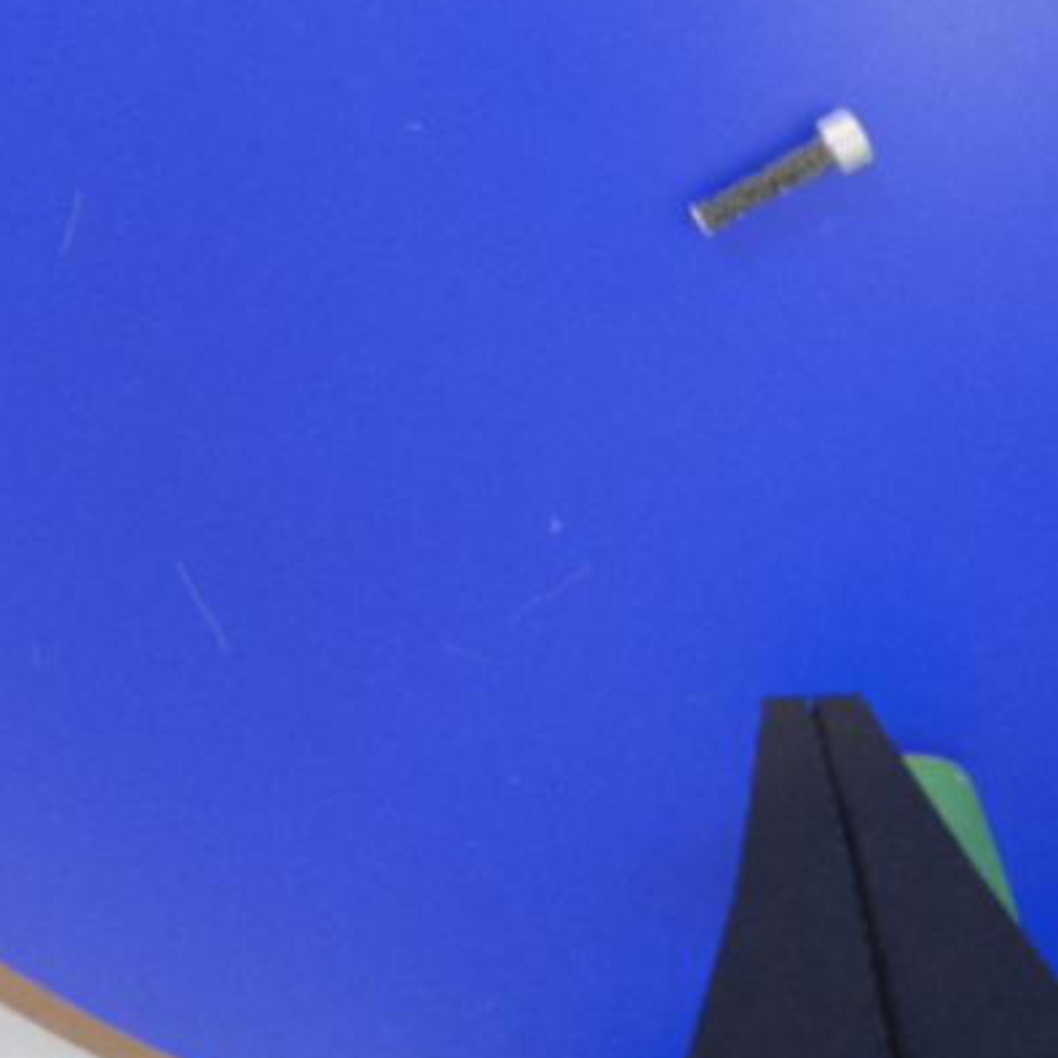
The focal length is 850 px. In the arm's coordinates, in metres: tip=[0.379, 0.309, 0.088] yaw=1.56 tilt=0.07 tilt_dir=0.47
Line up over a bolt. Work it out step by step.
Bolt: at (788, 170)
Spot straight below the gripper: (704, 284)
Offset right in the image ≈ 0.016 m
Offset up in the image ≈ 0.028 m
Image right, in the arm's axes = (cos(yaw), sin(yaw)) = (cos(1.56), sin(1.56)) = (0.011, 1.000)
Image up, in the arm's axes = (-sin(yaw), cos(yaw)) = (-1.000, 0.011)
Move = offset right · image right + offset up · image up = 0.016 · (0.011, 1.000) + 0.028 · (-1.000, 0.011) = (-0.028, 0.016) m
New position = tip + move = (0.379, 0.309) + (-0.028, 0.016) = (0.351, 0.325) m
Distance to move = √((-0.028)² + 0.016²) = 0.032 m
Lined up already (within 0.02 m)? 0.032 ≥ 0.02, so no
